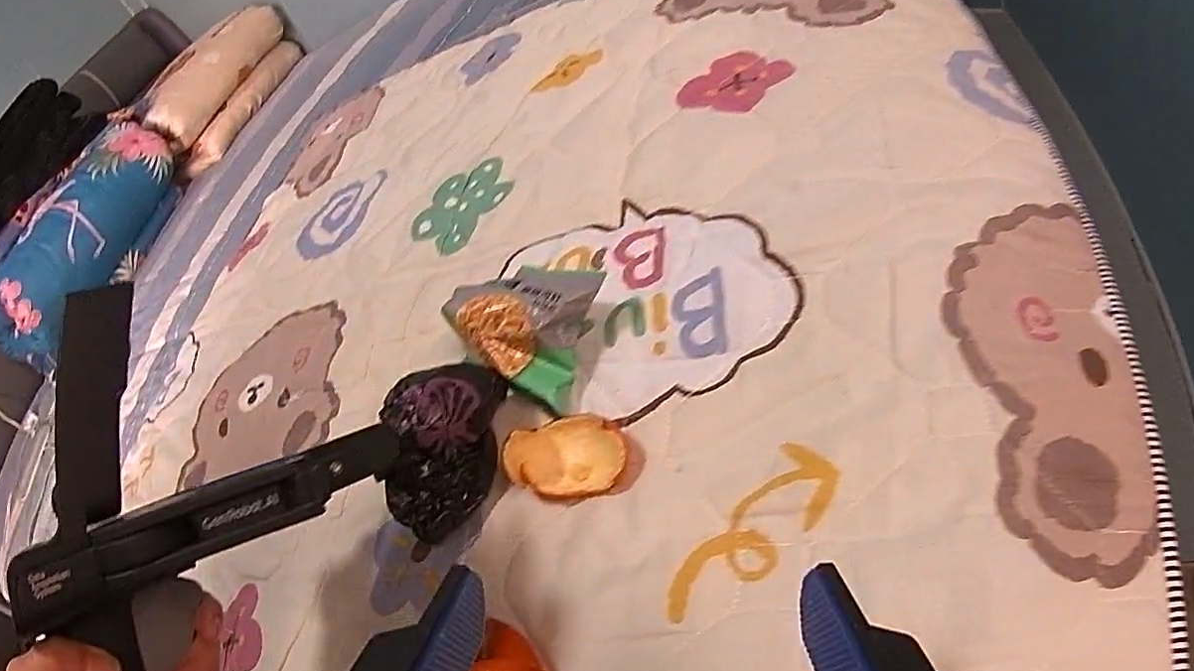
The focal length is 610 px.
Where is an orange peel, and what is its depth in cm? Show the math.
Location: (569, 457)
Endpoints: (504, 473), (629, 446)
Size in pixels = sqrt((629 - 504)**2 + (473 - 446)**2) = 128 px
Physical size ~ 6.0 cm
Distance = focal length * physical size / size in pixels = 610 * 6.0 / 128 = 28.6 cm
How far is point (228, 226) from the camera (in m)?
0.85
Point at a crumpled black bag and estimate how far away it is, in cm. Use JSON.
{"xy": [440, 459], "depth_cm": 27.9}
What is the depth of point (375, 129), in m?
0.61
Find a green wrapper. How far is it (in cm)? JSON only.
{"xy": [554, 374], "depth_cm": 30.1}
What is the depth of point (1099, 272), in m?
0.23
